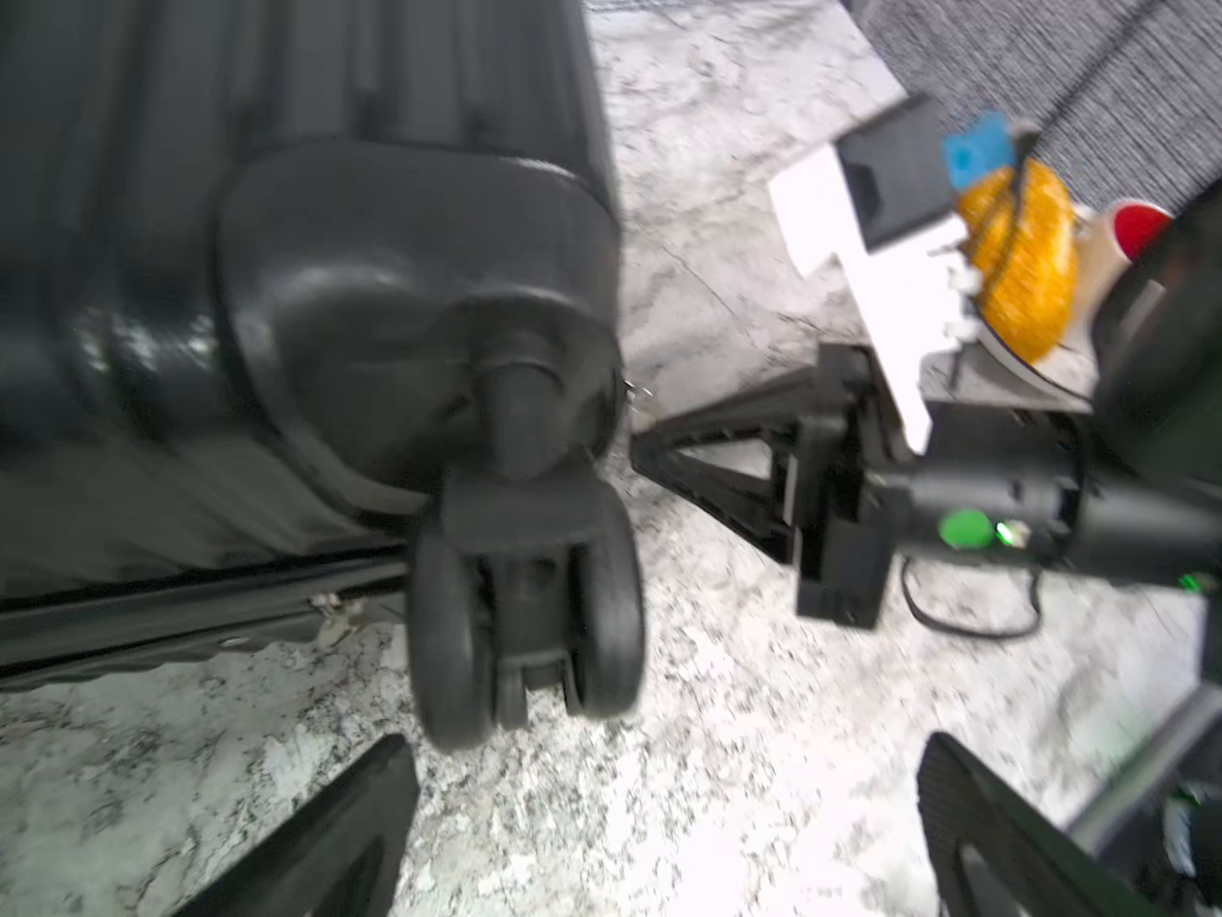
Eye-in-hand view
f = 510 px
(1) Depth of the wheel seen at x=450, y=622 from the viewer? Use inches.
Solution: 3.6in
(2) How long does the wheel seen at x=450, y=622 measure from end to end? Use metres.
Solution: 0.038m
